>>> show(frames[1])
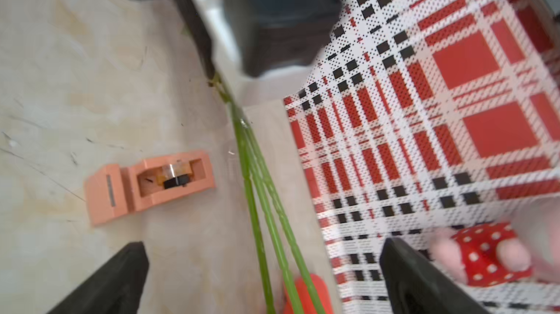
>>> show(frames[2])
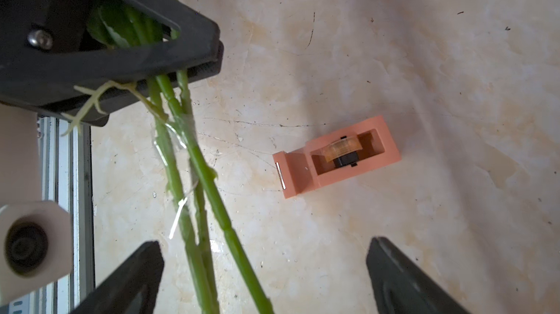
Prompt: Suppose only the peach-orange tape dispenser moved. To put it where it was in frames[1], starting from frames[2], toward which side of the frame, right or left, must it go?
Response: left

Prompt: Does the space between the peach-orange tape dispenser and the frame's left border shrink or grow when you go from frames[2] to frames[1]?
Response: shrink

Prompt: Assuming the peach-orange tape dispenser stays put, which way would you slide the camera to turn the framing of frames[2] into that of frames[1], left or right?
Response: right

